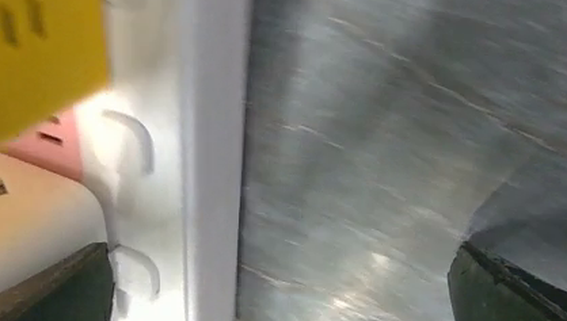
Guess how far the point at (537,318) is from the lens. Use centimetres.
roughly 9.6cm
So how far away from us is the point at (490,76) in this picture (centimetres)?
roughly 12.6cm
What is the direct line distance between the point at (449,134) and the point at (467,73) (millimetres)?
roughly 15mm
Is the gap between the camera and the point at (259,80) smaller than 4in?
no
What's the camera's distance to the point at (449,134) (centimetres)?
roughly 13.6cm
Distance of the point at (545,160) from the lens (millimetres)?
roughly 129mm
